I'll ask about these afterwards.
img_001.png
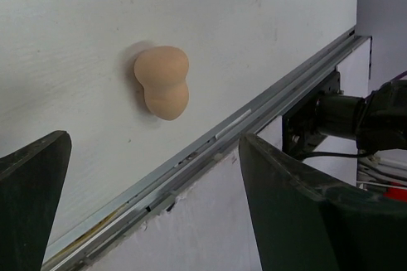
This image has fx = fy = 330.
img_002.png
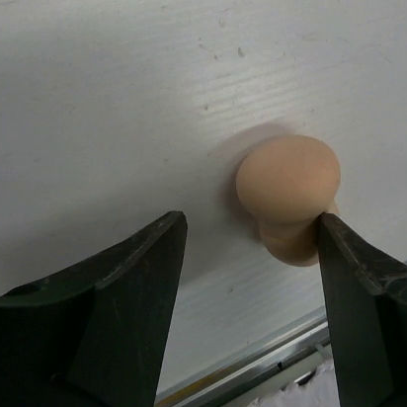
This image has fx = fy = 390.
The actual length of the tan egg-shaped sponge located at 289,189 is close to 2.0 inches.
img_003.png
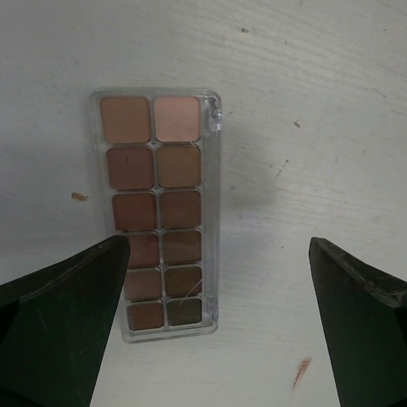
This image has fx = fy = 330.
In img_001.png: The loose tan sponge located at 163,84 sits 8.8 inches from the camera.
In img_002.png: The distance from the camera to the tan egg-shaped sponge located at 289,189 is 5.2 inches.
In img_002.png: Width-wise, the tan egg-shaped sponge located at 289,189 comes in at 1.4 inches.
